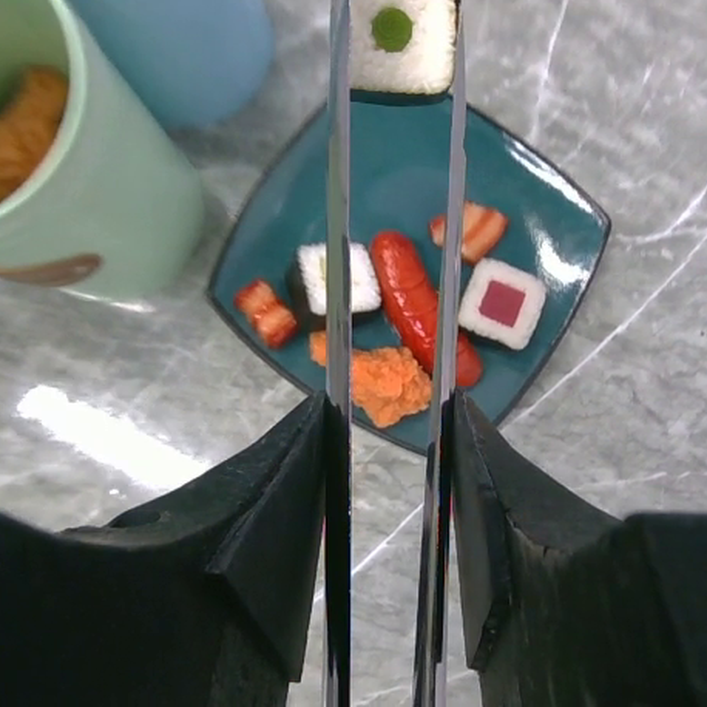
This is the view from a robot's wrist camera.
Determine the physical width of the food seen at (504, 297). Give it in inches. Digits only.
1.6
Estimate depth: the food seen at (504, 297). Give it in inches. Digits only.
12.8
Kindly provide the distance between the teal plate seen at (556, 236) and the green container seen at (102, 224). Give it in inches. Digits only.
9.2
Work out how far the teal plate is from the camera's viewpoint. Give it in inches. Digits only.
13.7
